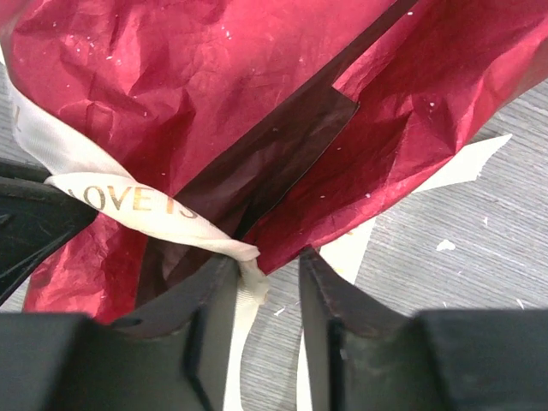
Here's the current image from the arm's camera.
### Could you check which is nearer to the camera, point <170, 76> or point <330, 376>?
Point <330, 376> is closest.

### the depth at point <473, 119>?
Looks like 13.9 centimeters.

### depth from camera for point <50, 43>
Approximately 14.6 centimeters.

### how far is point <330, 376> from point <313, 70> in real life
Looks like 13.9 centimeters.

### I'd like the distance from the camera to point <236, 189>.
I'd estimate 16.3 centimeters.

